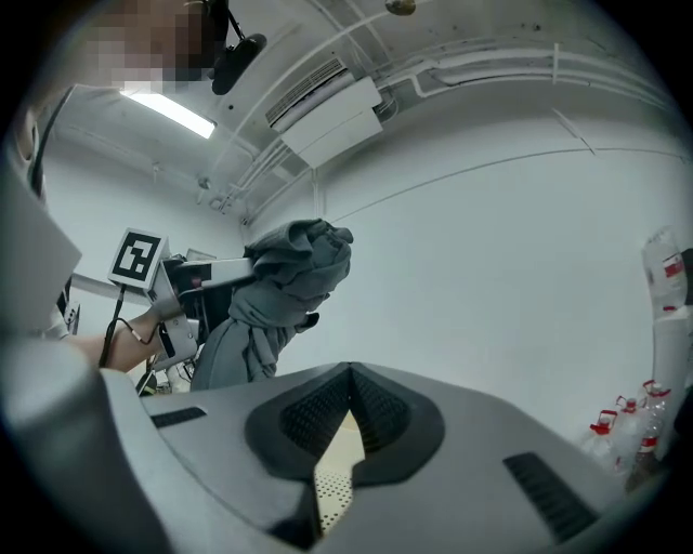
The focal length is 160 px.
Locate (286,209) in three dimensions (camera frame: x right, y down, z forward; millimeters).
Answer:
(-893, -1002, 2164)

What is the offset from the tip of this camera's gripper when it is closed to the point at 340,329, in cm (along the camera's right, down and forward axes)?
(-5.6, 34.5, 114.6)

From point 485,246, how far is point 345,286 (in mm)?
1019

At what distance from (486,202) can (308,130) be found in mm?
1671

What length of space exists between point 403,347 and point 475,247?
2.548 feet

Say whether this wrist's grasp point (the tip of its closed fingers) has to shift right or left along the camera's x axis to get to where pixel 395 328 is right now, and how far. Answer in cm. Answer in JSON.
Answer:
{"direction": "right", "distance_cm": 31.6}

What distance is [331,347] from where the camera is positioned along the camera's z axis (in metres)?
1.261

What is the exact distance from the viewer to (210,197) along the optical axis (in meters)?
2.084

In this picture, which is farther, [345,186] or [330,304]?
[345,186]

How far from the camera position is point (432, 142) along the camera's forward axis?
1.143 m

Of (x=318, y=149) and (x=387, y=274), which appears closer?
(x=387, y=274)

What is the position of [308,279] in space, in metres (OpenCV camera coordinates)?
(-0.048, 0.001, 0.190)

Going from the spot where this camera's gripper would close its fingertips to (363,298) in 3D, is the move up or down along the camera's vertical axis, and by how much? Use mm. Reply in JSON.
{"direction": "down", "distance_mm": 90}

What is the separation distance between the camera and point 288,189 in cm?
217.5

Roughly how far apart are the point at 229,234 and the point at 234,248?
0.904ft

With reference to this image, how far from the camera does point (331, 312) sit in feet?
4.377

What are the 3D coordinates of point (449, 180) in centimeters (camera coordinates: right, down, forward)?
(75.6, -73.9, 99.7)

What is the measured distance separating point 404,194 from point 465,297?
891mm

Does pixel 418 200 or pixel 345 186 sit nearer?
pixel 418 200

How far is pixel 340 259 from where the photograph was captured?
213 mm

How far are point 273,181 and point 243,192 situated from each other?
51.7 cm

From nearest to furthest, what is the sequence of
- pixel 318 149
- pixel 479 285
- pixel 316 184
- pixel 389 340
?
pixel 479 285 < pixel 389 340 < pixel 318 149 < pixel 316 184

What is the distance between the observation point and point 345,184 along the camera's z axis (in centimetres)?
162.0

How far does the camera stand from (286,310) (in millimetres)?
188

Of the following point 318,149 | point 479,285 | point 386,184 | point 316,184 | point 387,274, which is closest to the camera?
point 479,285

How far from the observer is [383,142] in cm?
146.1

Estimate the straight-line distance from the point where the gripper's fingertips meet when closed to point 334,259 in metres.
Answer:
0.130
